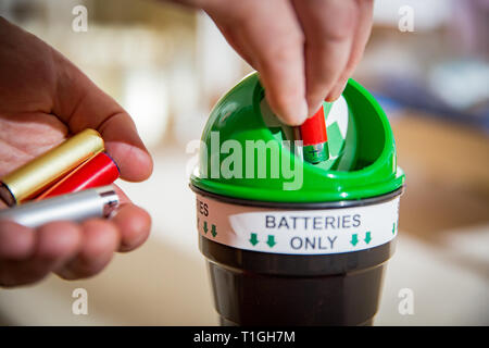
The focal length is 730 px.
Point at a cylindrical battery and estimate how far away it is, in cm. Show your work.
Location: (85, 176)
Edges: (36, 198), (115, 164)
Size in the image = √((115 - 36)² + (198 - 164)²) = 86 px
Real size ≈ 4.5 cm
Distance from the camera = focal length · real size / size in the image = 730 · 4.5 / 86 = 38.2 cm
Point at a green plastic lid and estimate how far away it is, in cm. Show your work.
Location: (281, 164)
Edges: (201, 147), (395, 156)
Size in the image = √((395 - 201)² + (156 - 147)²) = 194 px
Real size ≈ 9.7 cm
Distance from the camera = focal length · real size / size in the image = 730 · 9.7 / 194 = 36.5 cm
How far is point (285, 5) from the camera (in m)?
0.319
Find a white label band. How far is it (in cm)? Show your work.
Location: (297, 226)
Edges: (197, 224), (397, 228)
Size in the image = √((397 - 197)² + (228 - 224)²) = 200 px
Real size ≈ 9.8 cm
Distance from the camera = focal length · real size / size in the image = 730 · 9.8 / 200 = 35.8 cm
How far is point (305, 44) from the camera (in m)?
0.329
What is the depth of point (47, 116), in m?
0.425
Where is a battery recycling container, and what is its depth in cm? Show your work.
Location: (297, 212)
Edges: (255, 73), (303, 323)
Size in the image = √((303 - 255)² + (323 - 73)²) = 255 px
Real size ≈ 12.7 cm
Distance from the camera = focal length · real size / size in the image = 730 · 12.7 / 255 = 36.4 cm
